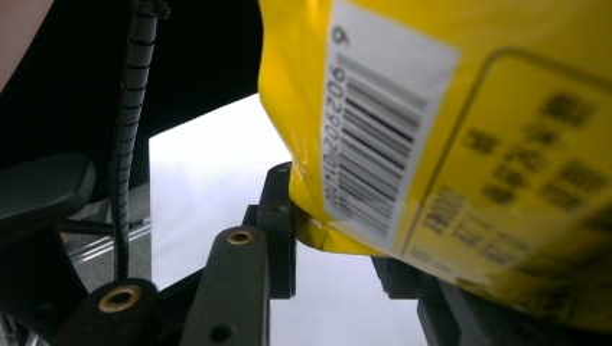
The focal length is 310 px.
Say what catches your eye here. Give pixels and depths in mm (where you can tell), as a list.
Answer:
- barcode (376, 121): 50 mm
- bag (339, 232)

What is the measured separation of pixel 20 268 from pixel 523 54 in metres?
0.357

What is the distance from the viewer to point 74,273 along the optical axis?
1.015 ft

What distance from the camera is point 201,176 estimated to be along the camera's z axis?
333 mm

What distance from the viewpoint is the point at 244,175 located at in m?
0.317

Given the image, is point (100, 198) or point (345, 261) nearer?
point (345, 261)

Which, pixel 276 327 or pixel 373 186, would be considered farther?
pixel 276 327

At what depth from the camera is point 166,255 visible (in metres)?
0.268

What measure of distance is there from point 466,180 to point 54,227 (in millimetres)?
351

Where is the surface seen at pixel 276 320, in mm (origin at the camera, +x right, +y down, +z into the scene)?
(-19, 98, 207)

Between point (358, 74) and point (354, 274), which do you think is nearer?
point (358, 74)

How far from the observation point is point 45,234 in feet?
0.888

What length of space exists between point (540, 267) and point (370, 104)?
0.036 m

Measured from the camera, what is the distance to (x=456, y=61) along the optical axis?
0.126ft

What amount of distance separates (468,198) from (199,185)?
1.006ft

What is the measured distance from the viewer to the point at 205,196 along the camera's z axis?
30.8 cm

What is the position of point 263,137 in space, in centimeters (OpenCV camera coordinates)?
(-4.7, -3.9, 35.4)

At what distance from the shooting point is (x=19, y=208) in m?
0.237
